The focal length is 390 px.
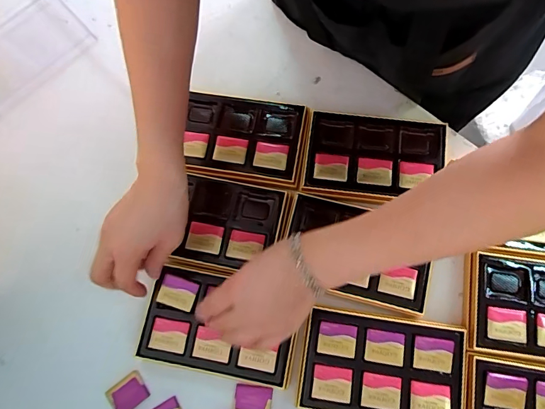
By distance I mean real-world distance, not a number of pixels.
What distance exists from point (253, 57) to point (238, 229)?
246 mm

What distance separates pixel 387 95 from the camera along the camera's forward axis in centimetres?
50.6

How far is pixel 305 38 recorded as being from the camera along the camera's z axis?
526 mm

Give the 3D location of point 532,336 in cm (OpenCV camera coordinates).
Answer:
(27.2, 13.8, 39.9)

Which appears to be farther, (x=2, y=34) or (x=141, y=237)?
(x=2, y=34)

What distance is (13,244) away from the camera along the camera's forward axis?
1.733 ft

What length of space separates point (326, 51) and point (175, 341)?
40.2 cm

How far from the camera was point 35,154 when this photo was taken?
0.56m

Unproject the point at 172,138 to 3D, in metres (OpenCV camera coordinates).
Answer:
(-0.091, -0.061, 0.365)

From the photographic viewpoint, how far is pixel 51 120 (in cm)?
56.4

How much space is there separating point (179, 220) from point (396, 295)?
24.1 centimetres

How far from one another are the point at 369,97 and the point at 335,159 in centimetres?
11.7

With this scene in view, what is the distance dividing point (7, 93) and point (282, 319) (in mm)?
504

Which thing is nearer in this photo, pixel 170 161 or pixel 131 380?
pixel 170 161

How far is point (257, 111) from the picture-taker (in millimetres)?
490

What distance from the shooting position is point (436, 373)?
0.40 m

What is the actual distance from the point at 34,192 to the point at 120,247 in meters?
0.27

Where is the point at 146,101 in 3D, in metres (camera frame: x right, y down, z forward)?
(-0.112, -0.092, 0.353)

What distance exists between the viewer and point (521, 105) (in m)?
0.90

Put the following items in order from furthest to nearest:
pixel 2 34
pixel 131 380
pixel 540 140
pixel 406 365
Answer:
1. pixel 2 34
2. pixel 131 380
3. pixel 406 365
4. pixel 540 140

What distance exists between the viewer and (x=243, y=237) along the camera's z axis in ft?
1.48

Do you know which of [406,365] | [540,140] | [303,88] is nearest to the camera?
[540,140]

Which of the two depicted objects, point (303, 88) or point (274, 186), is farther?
point (303, 88)
